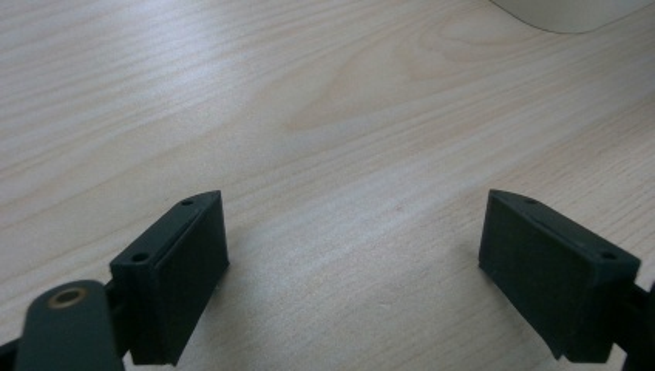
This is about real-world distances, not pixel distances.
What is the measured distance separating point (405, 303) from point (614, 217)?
79 millimetres

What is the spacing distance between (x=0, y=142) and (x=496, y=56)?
20.3 cm

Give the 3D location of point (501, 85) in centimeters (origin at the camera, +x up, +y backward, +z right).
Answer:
(4.2, -14.1, 7.4)

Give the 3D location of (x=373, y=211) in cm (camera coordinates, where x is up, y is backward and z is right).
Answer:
(-0.8, -11.2, 1.5)

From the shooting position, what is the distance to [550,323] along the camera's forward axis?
0.07 meters

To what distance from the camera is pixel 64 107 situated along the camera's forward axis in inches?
5.22

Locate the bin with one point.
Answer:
[567, 13]

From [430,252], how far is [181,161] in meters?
0.09

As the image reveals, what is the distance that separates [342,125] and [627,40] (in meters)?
0.14

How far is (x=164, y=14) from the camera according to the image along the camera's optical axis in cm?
16.3

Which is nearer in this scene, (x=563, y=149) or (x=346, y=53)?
(x=563, y=149)

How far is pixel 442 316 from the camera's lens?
9.6 centimetres

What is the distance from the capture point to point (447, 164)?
0.12 m

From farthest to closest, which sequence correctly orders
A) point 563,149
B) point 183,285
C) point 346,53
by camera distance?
point 346,53, point 563,149, point 183,285

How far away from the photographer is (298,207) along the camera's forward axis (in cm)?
11.3

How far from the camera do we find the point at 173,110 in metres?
0.13

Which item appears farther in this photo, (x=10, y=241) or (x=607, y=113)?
(x=607, y=113)

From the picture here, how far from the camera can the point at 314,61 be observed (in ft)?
0.48
